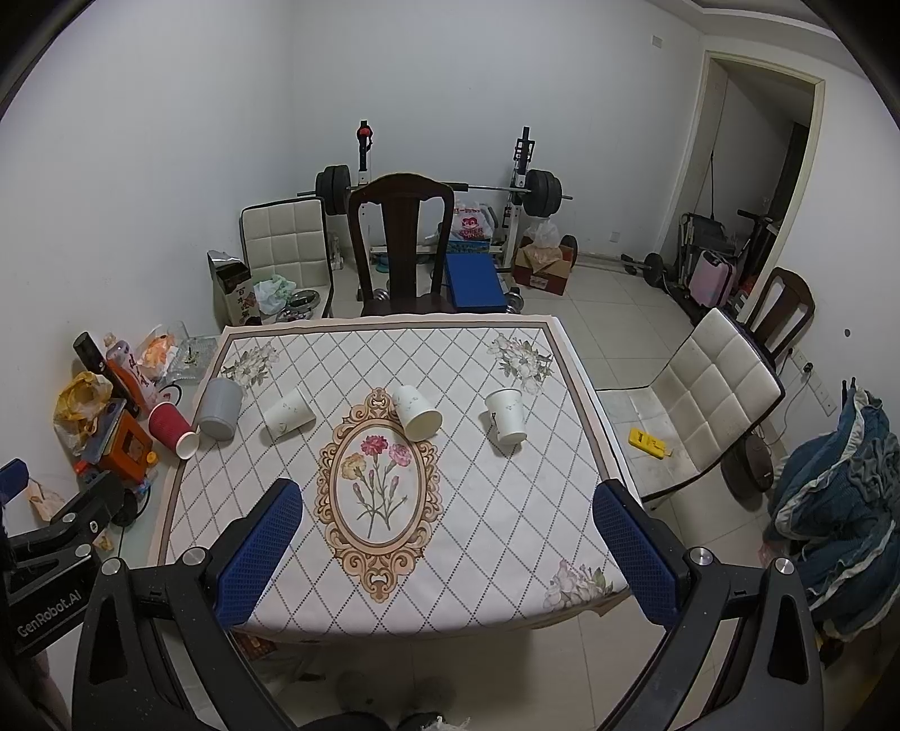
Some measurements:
Question: Judging by the image, how wide do you think the white paper cup at (420, 420) is?
Answer: approx. 0.06 meters

Question: How long is it, the white paper cup at (420, 420)?
Answer: approx. 0.11 meters

Question: In this picture, how far from the camera is the grey cup at (220, 404)?
Answer: approx. 0.57 meters

Question: What's the distance to the white paper cup at (420, 420) from the camera position?
Answer: approx. 0.60 meters

Question: Between the red cup at (170, 427) and the white paper cup at (420, 420), how far is it?
Answer: approx. 0.51 meters

